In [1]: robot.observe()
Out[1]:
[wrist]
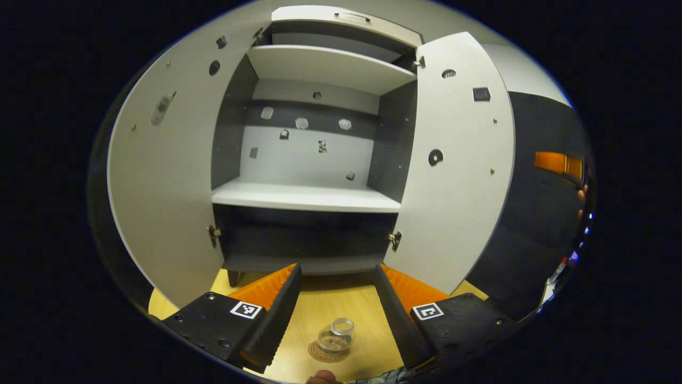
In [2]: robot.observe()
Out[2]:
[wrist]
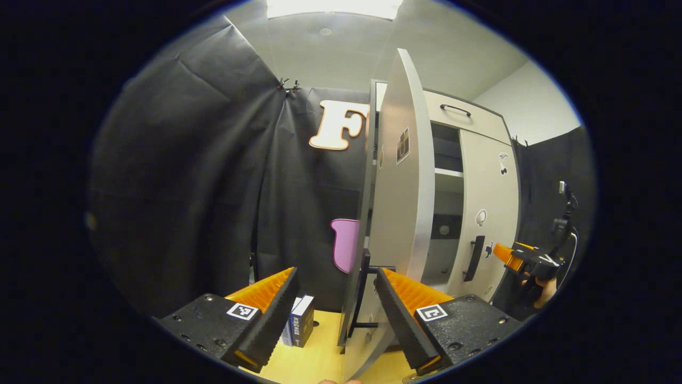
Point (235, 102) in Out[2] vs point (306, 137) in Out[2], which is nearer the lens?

The nearer one is point (235, 102) in Out[2].

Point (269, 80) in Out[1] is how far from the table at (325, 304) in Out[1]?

Roughly 32.7 inches.

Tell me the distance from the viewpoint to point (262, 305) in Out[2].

The camera is 2.8 inches from point (262, 305) in Out[2].

